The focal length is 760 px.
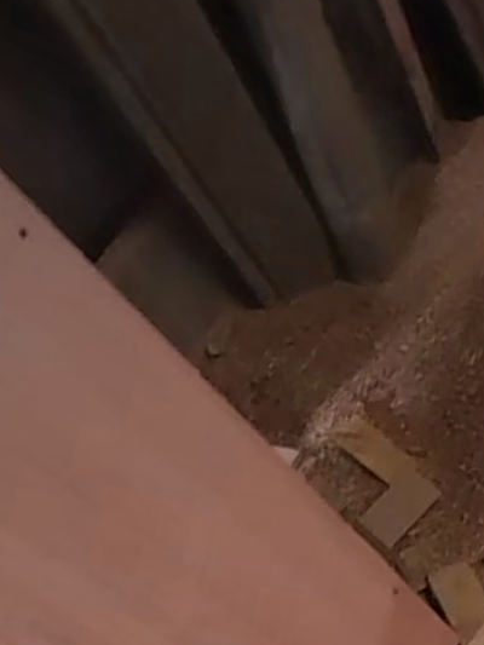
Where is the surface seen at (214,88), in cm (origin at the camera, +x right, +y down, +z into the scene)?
(-2.2, -24.2, 91.4)

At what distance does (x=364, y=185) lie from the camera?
111.8 centimetres

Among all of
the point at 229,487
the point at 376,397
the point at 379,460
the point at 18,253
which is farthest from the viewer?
the point at 376,397

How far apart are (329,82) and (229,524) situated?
2.421ft

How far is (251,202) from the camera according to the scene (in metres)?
1.00

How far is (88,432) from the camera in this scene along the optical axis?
0.43 metres

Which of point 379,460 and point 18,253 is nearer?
point 18,253

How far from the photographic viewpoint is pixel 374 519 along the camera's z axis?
789 millimetres

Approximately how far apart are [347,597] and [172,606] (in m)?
0.16

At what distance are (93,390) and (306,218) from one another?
676 millimetres

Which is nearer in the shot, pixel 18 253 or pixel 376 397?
pixel 18 253

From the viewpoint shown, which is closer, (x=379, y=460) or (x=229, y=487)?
(x=229, y=487)

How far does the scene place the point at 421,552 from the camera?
2.473 ft

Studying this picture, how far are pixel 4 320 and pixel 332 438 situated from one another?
53.1cm

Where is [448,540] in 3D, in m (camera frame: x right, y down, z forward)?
(0.217, 0.229, 0.756)

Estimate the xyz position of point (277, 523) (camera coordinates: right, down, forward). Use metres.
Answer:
(0.024, 0.138, 0.508)

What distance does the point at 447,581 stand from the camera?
72.0cm

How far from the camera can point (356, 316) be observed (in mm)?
1032

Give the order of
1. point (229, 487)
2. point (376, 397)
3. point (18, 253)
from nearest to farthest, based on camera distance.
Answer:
point (18, 253)
point (229, 487)
point (376, 397)

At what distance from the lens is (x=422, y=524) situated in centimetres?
77.7

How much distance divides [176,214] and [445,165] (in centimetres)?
41.4

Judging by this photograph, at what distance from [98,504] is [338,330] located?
0.62m

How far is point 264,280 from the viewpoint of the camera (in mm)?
1047
